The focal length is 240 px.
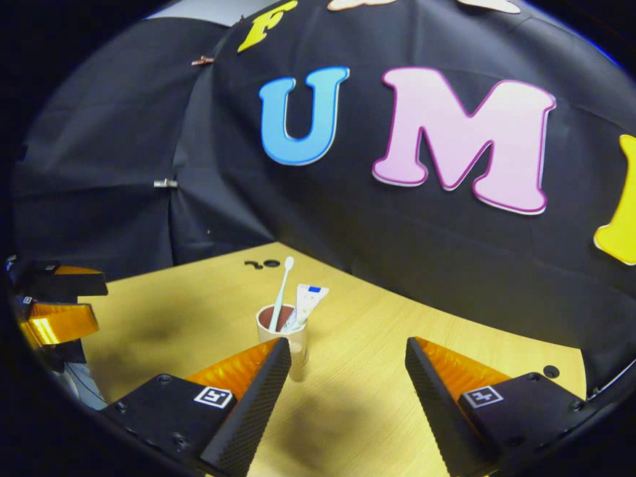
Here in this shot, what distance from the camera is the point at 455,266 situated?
0.43 meters

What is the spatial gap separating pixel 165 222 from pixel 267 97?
712 mm

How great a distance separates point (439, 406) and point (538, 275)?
17.91 inches

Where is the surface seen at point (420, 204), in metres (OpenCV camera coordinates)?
(0.207, -0.080, 0.437)

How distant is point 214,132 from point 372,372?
97.2 cm

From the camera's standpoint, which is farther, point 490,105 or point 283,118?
point 283,118

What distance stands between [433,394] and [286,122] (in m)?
0.69

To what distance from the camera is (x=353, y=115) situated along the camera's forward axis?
1.482ft

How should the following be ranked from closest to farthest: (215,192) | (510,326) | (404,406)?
(404,406), (510,326), (215,192)

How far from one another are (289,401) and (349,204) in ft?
1.60

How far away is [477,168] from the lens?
1.095 ft

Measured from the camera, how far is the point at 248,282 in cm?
60.7

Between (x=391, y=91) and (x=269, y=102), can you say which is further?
(x=269, y=102)

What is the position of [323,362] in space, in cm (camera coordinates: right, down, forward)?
(0.2, 24.7, 35.7)

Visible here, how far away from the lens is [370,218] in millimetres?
535

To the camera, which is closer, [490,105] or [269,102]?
[490,105]

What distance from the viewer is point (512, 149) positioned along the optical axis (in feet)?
0.90

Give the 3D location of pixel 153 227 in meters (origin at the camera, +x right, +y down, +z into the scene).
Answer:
(-0.736, -0.053, 0.842)

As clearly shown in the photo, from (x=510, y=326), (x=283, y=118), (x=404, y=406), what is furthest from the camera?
(x=283, y=118)

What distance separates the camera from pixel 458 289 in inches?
17.51

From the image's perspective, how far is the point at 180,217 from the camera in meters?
0.91

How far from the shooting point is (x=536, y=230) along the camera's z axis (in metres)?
0.29

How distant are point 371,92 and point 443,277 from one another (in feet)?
1.64
